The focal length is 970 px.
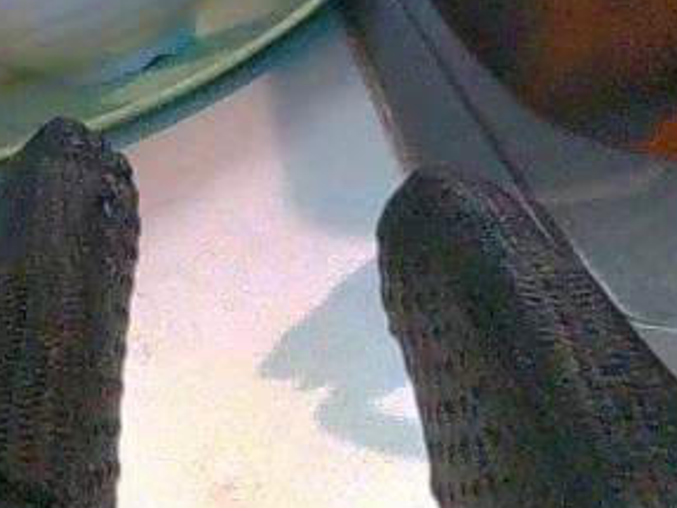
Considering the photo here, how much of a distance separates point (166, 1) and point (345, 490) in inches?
9.21

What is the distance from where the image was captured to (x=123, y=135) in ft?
1.104

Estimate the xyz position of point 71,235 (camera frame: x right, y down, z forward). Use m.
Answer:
(-0.023, -0.001, 0.080)

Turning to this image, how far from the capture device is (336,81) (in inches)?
12.51

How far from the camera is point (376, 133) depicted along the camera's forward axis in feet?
0.912

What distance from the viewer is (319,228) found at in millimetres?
244

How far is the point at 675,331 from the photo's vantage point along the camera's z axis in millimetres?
172

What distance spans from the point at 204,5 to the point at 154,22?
0.156ft

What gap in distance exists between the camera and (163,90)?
0.326m

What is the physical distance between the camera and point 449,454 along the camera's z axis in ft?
0.295

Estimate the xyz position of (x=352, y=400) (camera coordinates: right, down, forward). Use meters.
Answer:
(0.002, 0.028, 0.187)

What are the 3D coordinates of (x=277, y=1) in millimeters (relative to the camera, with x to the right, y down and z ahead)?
(-27, -106, 395)

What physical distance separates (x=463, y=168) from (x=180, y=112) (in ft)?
0.446

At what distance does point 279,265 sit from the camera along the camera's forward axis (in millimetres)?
235

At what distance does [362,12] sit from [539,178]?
0.158m

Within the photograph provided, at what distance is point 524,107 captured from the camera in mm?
263

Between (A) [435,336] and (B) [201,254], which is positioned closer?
(A) [435,336]

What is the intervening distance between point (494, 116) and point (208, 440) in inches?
4.82

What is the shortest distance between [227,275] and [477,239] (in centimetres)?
15.9
